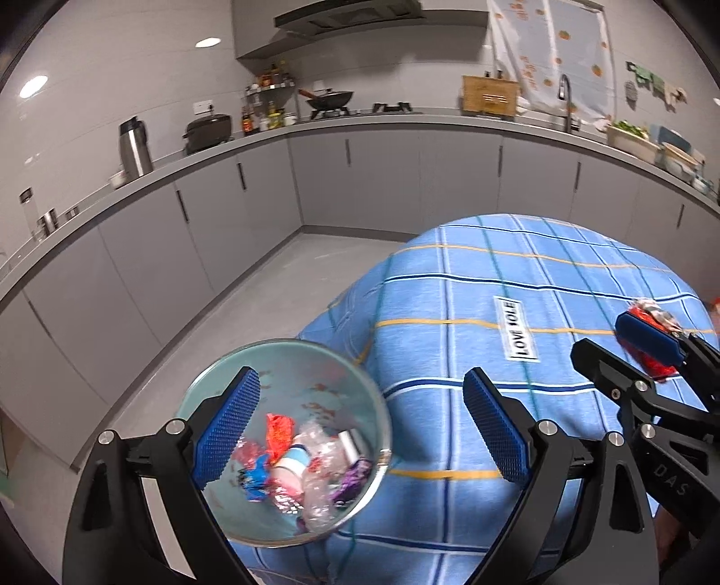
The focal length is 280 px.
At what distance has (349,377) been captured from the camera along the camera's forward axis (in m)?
0.270

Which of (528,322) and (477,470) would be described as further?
(528,322)

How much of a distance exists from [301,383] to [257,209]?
4.364ft

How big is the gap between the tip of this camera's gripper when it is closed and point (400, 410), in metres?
0.107

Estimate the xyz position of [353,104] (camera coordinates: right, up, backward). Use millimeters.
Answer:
(-48, 1397, -1679)

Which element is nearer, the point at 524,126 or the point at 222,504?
the point at 222,504

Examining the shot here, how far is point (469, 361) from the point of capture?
23.1 centimetres

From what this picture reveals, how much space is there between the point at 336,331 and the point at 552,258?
0.367 meters

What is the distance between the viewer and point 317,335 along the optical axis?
1.585 ft

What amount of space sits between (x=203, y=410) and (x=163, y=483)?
0.034m

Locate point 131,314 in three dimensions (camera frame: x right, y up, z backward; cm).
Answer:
(-91.5, -7.6, -83.0)

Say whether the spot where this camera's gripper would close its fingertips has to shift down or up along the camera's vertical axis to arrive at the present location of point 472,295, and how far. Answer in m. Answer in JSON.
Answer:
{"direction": "up", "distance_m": 0.035}

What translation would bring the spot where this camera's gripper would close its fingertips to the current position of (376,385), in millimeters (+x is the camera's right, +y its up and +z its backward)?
(16, -50, -122)

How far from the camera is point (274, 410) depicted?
345 mm

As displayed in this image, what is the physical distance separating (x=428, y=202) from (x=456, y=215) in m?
0.170

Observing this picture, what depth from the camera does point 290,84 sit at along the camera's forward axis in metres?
1.617

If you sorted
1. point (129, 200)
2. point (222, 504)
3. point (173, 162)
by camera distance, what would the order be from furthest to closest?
1. point (173, 162)
2. point (129, 200)
3. point (222, 504)

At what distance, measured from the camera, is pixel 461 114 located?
4.649 ft

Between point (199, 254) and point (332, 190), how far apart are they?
2.892ft

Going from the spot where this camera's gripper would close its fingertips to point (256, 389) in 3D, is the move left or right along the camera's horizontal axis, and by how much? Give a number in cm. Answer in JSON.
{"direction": "left", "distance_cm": 4.4}

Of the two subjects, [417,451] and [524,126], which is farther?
[524,126]

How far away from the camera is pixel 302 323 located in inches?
47.59

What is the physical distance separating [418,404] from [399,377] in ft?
0.112

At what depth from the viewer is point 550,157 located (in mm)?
992

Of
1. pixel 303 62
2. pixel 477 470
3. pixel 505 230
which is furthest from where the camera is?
pixel 303 62

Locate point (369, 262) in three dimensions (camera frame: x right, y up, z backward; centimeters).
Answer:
(5.1, 18.8, -154.5)

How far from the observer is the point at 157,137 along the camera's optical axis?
112.1 centimetres
